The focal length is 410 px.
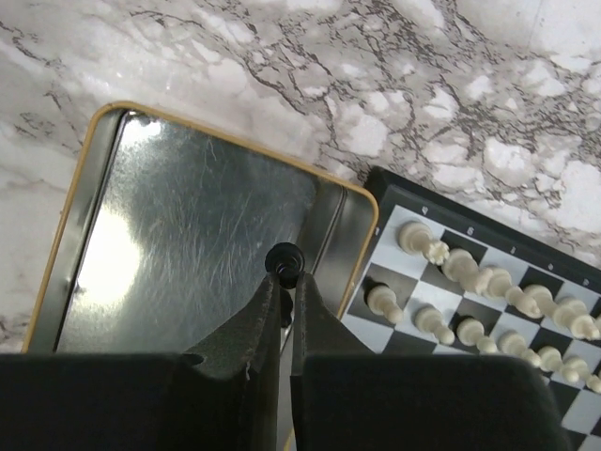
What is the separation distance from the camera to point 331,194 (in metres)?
0.215

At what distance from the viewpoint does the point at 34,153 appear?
0.605 feet

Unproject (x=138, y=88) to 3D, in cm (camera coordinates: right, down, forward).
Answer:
(-7.3, -6.2, 18.6)

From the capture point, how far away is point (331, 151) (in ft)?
0.692

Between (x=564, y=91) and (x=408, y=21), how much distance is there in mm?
104

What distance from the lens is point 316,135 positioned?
207 millimetres

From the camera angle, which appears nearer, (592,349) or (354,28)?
(354,28)

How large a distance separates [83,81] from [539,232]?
264 mm

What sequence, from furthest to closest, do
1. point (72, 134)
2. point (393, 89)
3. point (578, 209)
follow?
point (578, 209) → point (393, 89) → point (72, 134)

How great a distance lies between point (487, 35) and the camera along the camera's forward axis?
0.693ft

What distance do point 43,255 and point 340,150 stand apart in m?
0.154

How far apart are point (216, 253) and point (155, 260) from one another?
0.099 ft

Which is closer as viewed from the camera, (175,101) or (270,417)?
(270,417)

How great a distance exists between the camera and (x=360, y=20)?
19.7 centimetres

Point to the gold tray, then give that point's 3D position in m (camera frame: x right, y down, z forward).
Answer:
(76, 202), at (-0.104, -0.011, 0.191)

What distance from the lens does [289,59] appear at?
0.195 metres

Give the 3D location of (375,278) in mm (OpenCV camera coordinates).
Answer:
(40, 28, 217)

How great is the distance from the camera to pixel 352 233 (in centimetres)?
20.2
